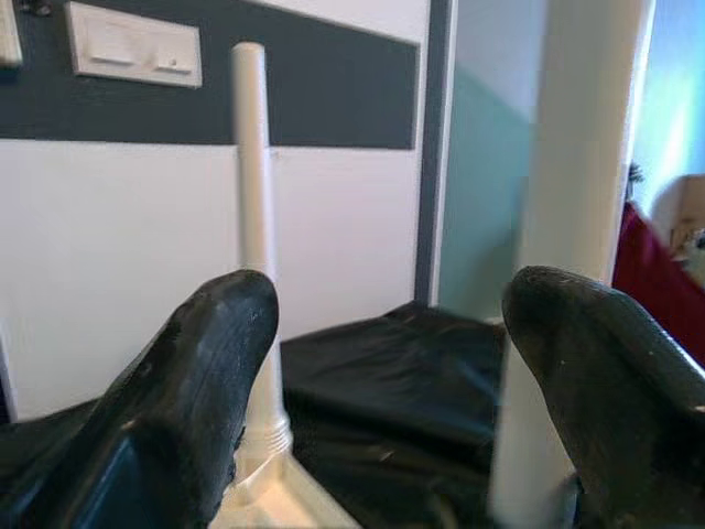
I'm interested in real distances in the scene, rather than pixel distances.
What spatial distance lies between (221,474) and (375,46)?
0.94 m

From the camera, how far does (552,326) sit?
83mm

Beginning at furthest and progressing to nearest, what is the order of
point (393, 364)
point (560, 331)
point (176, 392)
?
point (393, 364), point (560, 331), point (176, 392)

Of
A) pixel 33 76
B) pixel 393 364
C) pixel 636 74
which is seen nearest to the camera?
pixel 636 74

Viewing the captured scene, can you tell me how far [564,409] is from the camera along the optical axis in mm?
80

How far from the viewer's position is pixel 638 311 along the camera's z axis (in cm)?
7.1

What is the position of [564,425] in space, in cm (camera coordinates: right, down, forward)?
(3.7, 2.9, 7.9)

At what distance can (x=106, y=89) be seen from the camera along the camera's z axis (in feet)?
1.85

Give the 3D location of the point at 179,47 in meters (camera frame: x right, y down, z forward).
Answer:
(-0.241, -0.296, 0.604)

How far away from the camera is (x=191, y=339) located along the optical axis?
0.223 ft

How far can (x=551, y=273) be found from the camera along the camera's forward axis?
0.294ft

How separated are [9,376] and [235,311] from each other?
0.67 m

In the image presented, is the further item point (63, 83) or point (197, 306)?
point (63, 83)

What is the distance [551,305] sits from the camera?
0.08 meters

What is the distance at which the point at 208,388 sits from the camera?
0.214 ft

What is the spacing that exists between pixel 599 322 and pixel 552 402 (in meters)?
0.02

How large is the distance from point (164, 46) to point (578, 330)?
2.186 ft

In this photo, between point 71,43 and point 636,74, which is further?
point 71,43

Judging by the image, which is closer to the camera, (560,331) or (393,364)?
(560,331)

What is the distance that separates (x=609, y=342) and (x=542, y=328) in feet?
0.06

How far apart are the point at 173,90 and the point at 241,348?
2.102ft

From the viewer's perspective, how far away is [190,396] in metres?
0.06

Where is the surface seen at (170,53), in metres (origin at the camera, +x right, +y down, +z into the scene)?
(-0.250, -0.285, 0.598)
